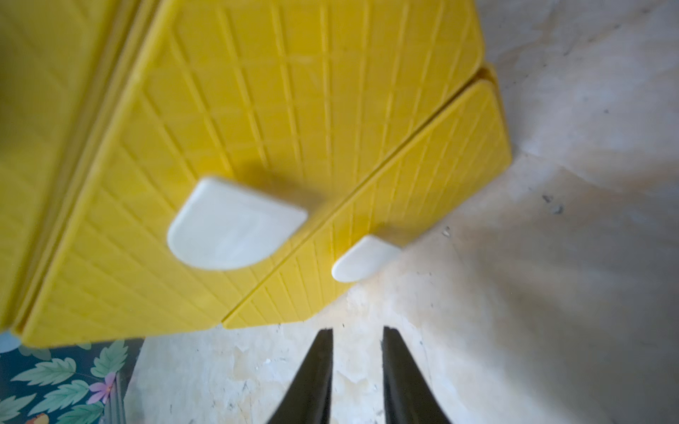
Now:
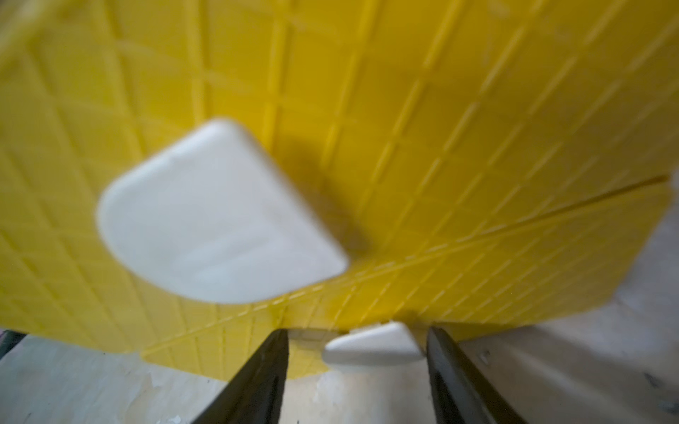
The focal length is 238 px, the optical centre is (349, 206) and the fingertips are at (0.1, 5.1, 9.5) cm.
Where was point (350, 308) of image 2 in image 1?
[337, 240]
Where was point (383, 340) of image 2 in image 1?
[366, 252]
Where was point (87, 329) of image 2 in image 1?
[184, 319]
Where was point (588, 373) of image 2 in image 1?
[509, 212]
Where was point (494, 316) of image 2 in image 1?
[438, 203]
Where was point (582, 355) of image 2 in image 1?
[505, 202]
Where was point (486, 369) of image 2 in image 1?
[448, 239]
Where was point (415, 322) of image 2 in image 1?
[387, 229]
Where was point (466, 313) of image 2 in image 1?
[417, 209]
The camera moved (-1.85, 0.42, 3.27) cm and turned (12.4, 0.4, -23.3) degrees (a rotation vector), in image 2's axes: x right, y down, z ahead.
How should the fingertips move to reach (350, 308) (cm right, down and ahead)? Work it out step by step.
Match in image 1: (337, 240)
Lens distortion: small
Corrected for the turn = (337, 240) rotated by (-12.4, -0.4, 23.3) degrees = (311, 285)
Parallax in x = 311 - 350 = -39 px
Pixels from centre = 311 - 349 = -38 px
Depth = (focal length · move right - pixels from centre · move ahead) / parallax = (238 · (-1.85) - (-38) · 3.27) / (-39) = (-440.3 - (-124.26)) / (-39) = -316.04 / (-39) = 8.1 cm
Right of the camera ≈ 0.0 cm
Down from the camera ≈ 3.2 cm
Offset = (right, down, depth) - fingertips = (0.0, 3.2, 8.1) - (0.1, 5.1, 9.5) = (-0.1, -1.9, -1.4) cm
Between the fingers? no
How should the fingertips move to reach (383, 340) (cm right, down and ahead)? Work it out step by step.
Match in image 1: (366, 252)
Lens distortion: small
Corrected for the turn = (366, 252) rotated by (-12.4, -0.4, 23.3) degrees = (334, 310)
Parallax in x = 334 - 383 = -49 px
Pixels from centre = 334 - 349 = -15 px
Depth = (focal length · move right - pixels from centre · move ahead) / parallax = (238 · (-1.85) - (-15) · 3.27) / (-49) = (-440.3 - (-49.05)) / (-49) = -391.25 / (-49) = 8.0 cm
Right of the camera ≈ 1.1 cm
Down from the camera ≈ 4.2 cm
Offset = (right, down, depth) - fingertips = (1.1, 4.2, 8.0) - (0.1, 5.1, 9.5) = (1.0, -0.9, -1.5) cm
Between the fingers? maybe
